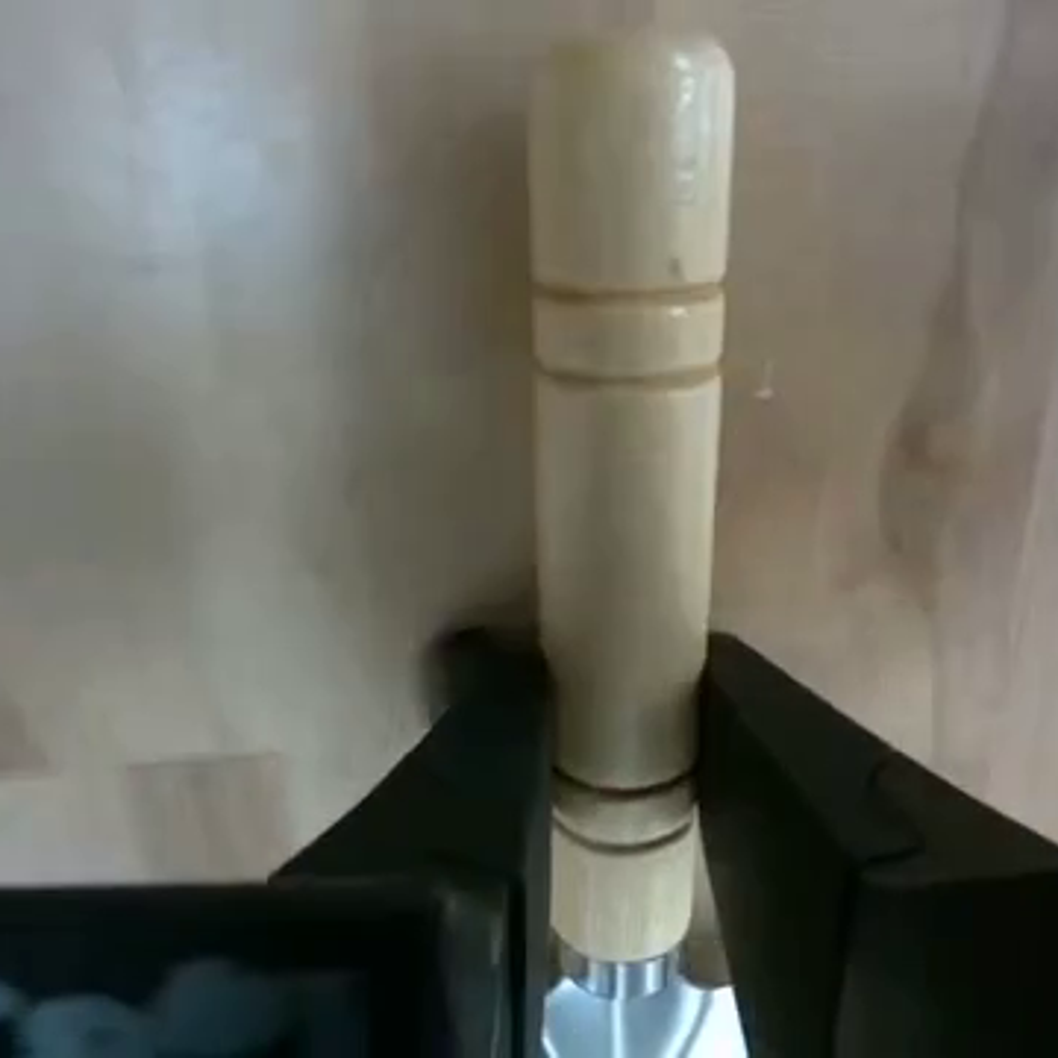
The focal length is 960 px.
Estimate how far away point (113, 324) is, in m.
0.092
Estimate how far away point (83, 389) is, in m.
0.094
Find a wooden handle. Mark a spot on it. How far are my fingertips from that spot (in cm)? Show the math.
Where the fingertips would meet: pixel (637, 684), depth ≈ 10.9 cm
Wooden handle: pixel (630, 101), depth ≈ 7.5 cm
Forward = object depth - fingertip depth = 7.5 - 10.9 = -3.4 cm
Right of the fingertips ≈ -0.4 cm
Down from the fingertips ≈ -5.1 cm
Total distance = √(forward² + right² + down²) = √((-3.4)² + (-0.4)² + (-5.1)²) = 6.1 cm
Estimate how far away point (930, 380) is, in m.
0.103
